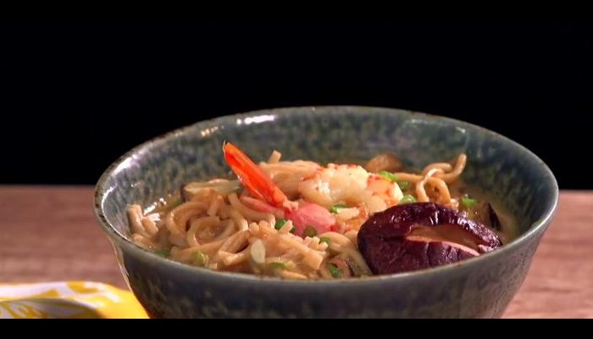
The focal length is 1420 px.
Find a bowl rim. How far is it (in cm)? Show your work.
Position in the image: (345, 281)
Endpoints: (94, 203), (555, 203)
Span in pixels = 555 − 94 = 461 px
Actual span ≈ 16.8 cm
Depth = focal length × actual span ÷ span in pixels = 1420 × 16.8 ÷ 461 = 51.7 cm
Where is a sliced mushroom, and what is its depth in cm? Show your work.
Position in the image: (421, 238)
Endpoints: (358, 241), (496, 235)
Span in pixels = √((496 − 358)² + (241 − 235)²) = 138 px
Actual span ≈ 5.1 cm
Depth = focal length × actual span ÷ span in pixels = 1420 × 5.1 ÷ 138 = 52.5 cm
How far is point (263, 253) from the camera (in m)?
0.541
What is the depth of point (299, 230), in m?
0.560
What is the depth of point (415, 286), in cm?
48.8
